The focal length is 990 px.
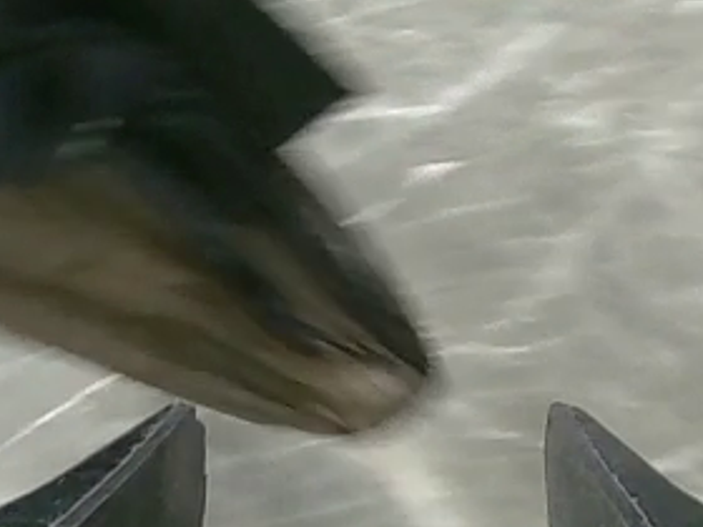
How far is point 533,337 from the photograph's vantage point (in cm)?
50.3

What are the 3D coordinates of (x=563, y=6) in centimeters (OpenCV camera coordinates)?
(12.7, -15.4, 59.2)

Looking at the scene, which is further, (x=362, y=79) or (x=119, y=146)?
(x=362, y=79)

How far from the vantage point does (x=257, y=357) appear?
27.6 cm

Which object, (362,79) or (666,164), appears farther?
(362,79)

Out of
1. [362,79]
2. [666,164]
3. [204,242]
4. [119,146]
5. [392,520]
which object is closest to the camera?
[119,146]

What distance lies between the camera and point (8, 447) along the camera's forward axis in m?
0.501

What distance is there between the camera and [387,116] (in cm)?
56.8

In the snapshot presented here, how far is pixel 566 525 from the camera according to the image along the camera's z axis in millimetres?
127

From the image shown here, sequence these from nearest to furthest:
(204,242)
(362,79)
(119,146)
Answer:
1. (119,146)
2. (204,242)
3. (362,79)

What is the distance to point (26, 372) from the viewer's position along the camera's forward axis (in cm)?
51.8

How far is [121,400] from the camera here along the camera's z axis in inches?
19.98

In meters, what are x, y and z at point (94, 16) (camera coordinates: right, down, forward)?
(-0.059, -0.057, 0.233)

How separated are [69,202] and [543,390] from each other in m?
0.312

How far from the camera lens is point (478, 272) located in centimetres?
52.1

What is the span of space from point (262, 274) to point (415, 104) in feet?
1.060

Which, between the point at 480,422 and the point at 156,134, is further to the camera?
the point at 480,422

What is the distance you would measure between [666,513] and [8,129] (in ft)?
0.568

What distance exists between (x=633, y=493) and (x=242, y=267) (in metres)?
0.172

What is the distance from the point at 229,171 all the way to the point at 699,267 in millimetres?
335

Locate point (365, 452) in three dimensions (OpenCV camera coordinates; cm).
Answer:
(0.7, 9.4, 48.4)

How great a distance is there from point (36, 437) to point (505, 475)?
0.236m

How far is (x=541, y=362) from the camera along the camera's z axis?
1.628 feet
